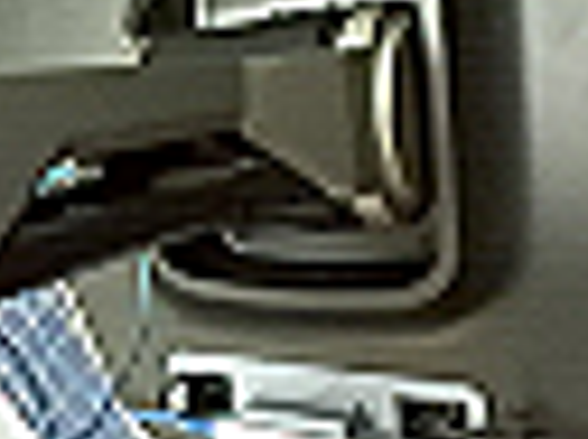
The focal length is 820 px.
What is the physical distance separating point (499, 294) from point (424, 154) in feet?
0.31

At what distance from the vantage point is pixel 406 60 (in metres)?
0.44

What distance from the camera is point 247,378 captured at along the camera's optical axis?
0.57 meters

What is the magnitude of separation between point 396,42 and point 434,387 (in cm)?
20.9

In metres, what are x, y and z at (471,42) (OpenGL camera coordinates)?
(0.095, 0.098, -0.472)

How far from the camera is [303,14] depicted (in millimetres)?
550

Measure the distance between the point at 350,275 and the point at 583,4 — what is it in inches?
7.89

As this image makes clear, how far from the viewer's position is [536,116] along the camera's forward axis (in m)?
0.46

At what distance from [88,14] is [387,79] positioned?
320mm

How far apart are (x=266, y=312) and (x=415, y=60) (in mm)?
205

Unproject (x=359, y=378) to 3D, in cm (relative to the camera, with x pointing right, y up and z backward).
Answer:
(3.8, -9.9, -53.4)

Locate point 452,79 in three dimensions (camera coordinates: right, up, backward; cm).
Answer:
(8.6, 7.9, -47.9)

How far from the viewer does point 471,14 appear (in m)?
0.47

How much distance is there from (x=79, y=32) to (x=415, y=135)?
33.3 cm

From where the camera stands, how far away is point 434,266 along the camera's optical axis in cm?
48.6

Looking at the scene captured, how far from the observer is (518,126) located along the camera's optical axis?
46.8 centimetres

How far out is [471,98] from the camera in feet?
1.56

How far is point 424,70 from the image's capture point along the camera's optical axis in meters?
0.45
